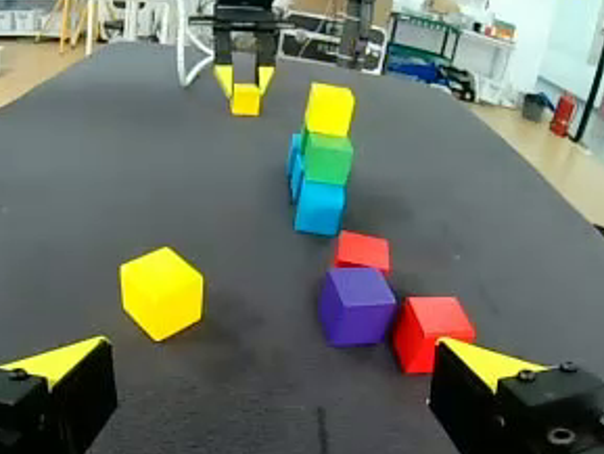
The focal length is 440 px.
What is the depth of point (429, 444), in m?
0.172
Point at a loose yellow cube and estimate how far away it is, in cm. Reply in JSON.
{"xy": [161, 291], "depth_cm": 19.5}
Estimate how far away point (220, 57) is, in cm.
51.0
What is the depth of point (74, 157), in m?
0.355
